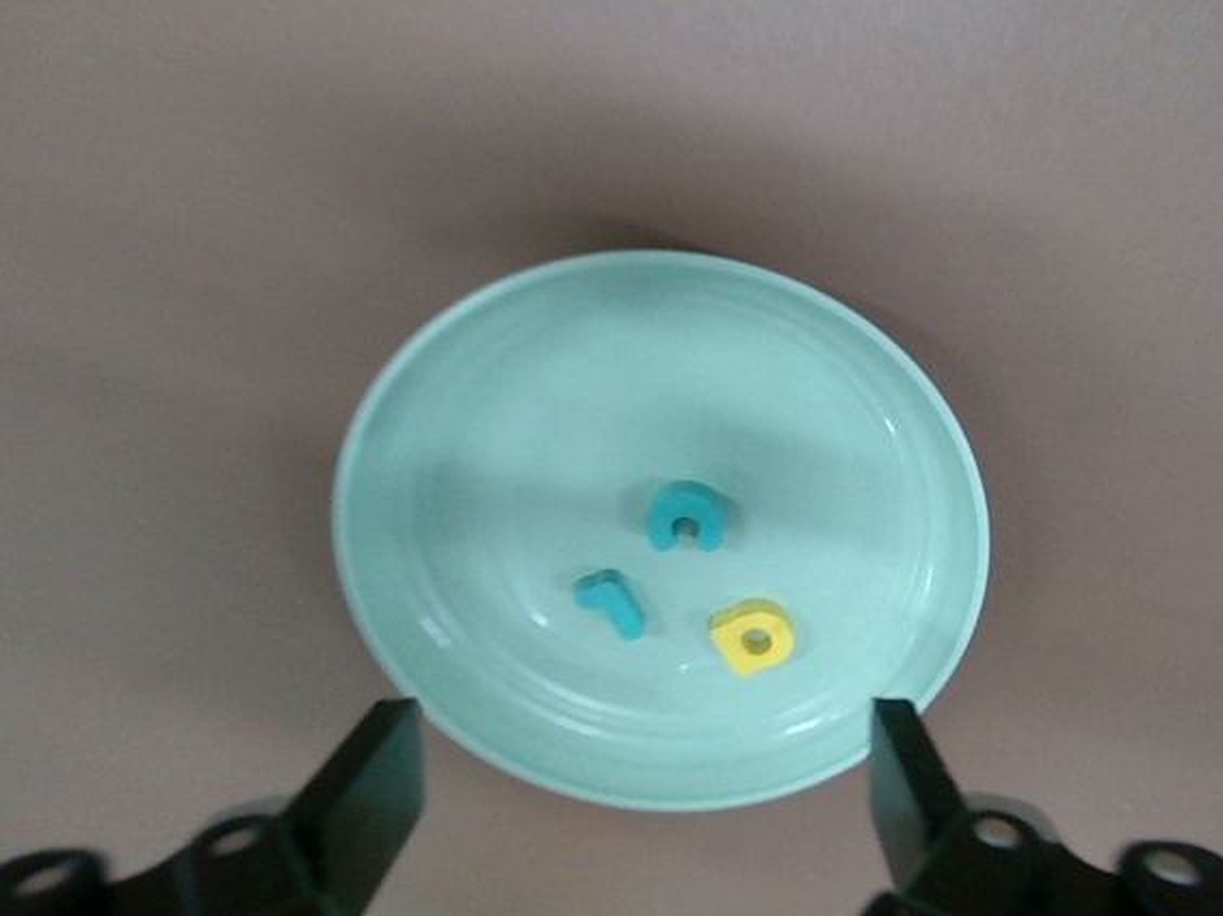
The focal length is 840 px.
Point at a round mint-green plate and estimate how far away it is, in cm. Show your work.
Pixel: (511, 449)
Edge pixels: (334, 530), (985, 530)
Size in pixels = 985 - 334 = 651 px
Actual size ≈ 19.5 cm
Depth = focal length · actual size / size in pixels = 840 · 19.5 / 651 = 25.2 cm
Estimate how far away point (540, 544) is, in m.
0.28
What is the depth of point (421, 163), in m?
0.24
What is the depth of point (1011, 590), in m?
0.28
